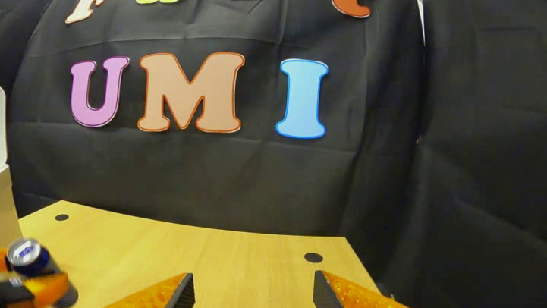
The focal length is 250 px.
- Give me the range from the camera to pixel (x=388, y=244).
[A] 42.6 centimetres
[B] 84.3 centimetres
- [B]
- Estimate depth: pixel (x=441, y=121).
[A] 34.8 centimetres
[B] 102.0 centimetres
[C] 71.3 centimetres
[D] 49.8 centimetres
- [C]
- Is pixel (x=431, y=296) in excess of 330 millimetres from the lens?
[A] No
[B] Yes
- [B]
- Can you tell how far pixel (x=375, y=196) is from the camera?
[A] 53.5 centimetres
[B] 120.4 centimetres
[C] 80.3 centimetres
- [C]
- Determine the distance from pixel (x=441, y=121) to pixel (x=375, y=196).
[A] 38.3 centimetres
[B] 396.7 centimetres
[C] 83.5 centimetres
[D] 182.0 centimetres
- [A]
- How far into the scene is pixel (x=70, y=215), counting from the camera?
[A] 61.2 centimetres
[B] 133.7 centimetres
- [A]
